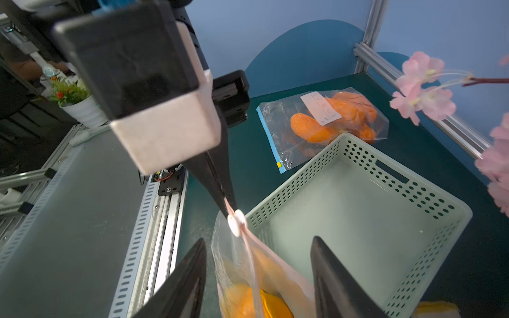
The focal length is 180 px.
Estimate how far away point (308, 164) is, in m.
0.423
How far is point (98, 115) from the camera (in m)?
0.815
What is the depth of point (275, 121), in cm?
54.4
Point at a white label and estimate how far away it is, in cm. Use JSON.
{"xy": [321, 107], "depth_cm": 50.9}
